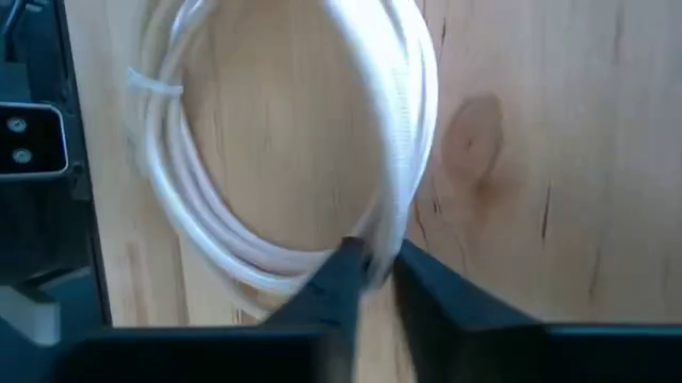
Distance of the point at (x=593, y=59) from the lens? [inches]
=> Around 3.2 in.
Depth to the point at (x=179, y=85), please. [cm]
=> Around 13.7 cm.
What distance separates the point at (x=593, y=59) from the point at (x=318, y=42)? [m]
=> Around 0.073 m.
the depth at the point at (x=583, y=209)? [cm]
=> Around 8.7 cm.
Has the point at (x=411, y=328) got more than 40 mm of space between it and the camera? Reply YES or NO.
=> YES.
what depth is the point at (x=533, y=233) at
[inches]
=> Around 3.7 in.
